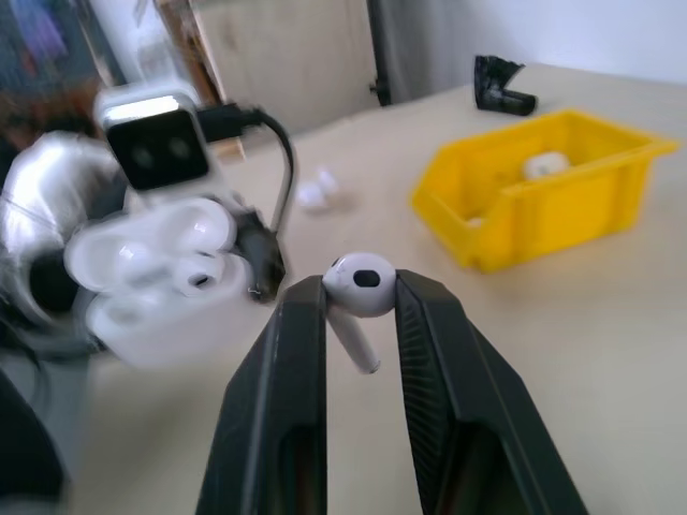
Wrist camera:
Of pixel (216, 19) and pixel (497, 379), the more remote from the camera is pixel (216, 19).
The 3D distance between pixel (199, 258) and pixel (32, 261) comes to 25.0 cm.
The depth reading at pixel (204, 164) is 22.0 cm.
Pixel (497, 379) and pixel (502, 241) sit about 30.0 cm from each other.
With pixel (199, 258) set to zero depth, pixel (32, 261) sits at 17.1 cm.
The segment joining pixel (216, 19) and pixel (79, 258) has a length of 107.7 cm.
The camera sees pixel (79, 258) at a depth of 13.7 cm.
